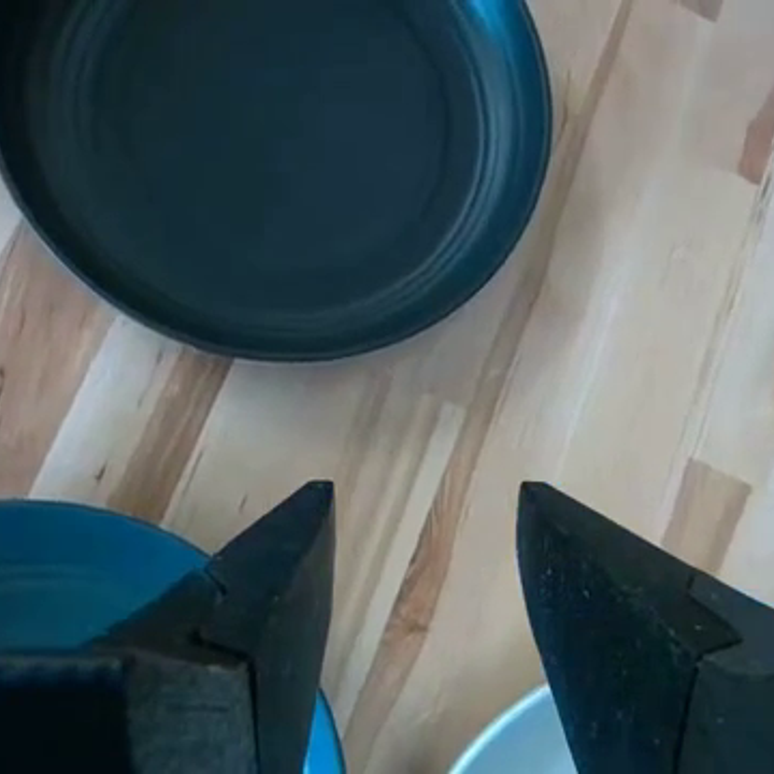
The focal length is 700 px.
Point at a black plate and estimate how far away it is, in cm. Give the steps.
Position in the image: (274, 153)
Edge pixels: (7, 179), (540, 179)
Size in the image = 540 - 7 = 533 px
Physical size ~ 18.3 cm
Depth = focal length * physical size / size in the image = 700 * 18.3 / 533 = 24.0 cm
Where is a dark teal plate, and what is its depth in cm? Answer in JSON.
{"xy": [16, 572], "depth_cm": 21.8}
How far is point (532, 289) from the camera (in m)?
0.279
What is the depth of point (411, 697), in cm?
25.1
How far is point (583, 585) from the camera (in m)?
0.081
